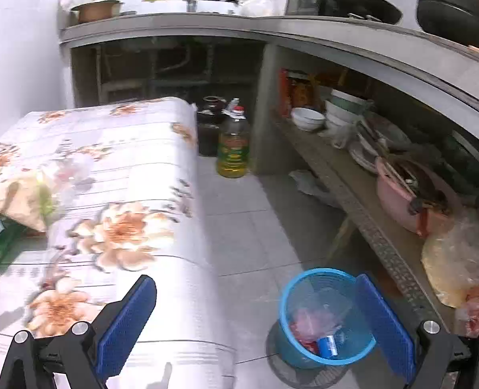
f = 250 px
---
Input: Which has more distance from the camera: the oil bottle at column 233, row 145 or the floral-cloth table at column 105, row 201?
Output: the oil bottle
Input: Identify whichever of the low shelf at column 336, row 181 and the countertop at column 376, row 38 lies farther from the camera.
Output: the low shelf
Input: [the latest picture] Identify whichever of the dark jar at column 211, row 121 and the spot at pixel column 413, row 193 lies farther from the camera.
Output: the dark jar at column 211, row 121
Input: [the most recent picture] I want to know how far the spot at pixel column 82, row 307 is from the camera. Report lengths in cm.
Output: approximately 18.4cm
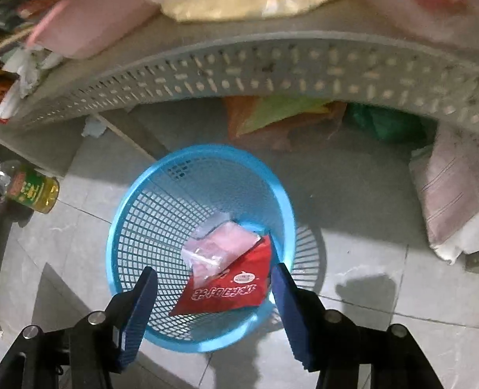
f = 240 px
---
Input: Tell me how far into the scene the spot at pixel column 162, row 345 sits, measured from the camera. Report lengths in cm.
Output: approximately 20.5cm
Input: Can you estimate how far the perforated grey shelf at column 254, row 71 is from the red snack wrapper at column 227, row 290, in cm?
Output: approximately 26.9cm
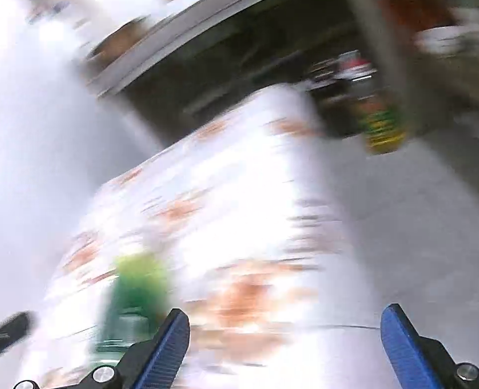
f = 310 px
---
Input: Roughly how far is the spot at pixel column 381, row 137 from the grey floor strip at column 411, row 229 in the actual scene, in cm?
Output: approximately 39.8cm
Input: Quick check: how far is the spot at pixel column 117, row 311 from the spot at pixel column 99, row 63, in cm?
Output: approximately 128.7cm
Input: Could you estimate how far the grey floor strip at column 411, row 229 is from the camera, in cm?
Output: approximately 73.2cm
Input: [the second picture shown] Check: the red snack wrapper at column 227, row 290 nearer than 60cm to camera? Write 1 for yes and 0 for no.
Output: 1
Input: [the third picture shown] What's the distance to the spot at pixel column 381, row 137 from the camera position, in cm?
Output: approximately 99.2cm
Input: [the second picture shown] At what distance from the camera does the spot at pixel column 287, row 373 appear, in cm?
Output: approximately 32.7cm
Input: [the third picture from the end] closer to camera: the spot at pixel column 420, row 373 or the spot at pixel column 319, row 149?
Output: the spot at pixel column 420, row 373
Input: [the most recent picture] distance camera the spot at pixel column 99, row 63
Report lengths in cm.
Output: approximately 119.5cm
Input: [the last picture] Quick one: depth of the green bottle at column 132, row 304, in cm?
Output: approximately 26.3cm
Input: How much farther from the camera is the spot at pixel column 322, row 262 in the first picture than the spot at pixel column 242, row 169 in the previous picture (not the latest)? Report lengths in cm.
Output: 55.8cm
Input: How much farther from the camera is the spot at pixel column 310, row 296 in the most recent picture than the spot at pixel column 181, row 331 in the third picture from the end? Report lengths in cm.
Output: 3.5cm
